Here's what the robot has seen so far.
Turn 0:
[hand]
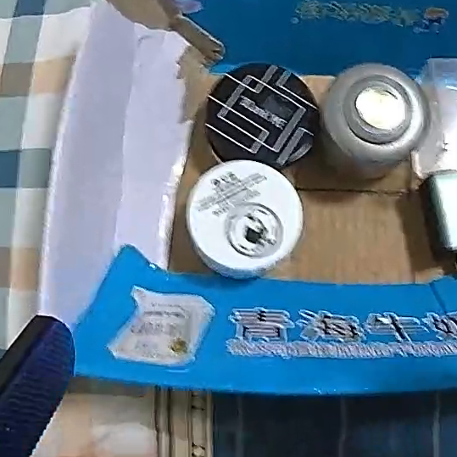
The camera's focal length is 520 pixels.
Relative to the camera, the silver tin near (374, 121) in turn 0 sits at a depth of 0.326 m.
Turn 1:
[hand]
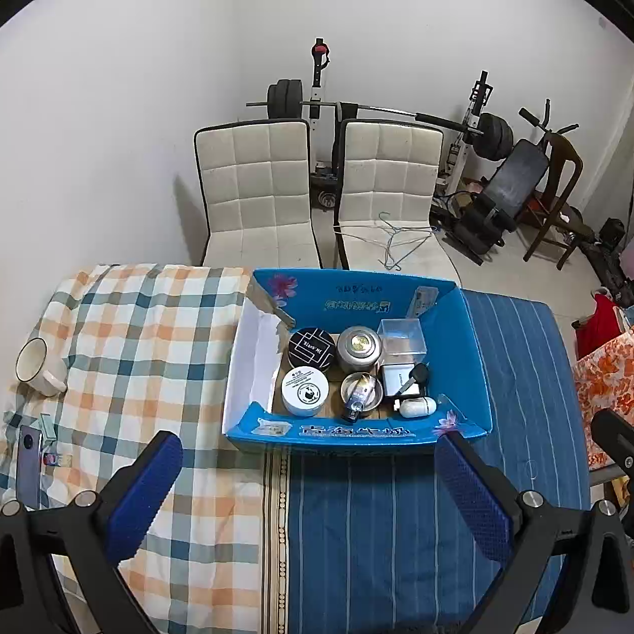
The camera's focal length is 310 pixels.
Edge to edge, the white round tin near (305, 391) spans 0.070 m.
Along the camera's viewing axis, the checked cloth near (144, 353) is 0.516 m out.
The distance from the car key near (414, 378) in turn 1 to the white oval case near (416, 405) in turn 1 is 0.048 m.
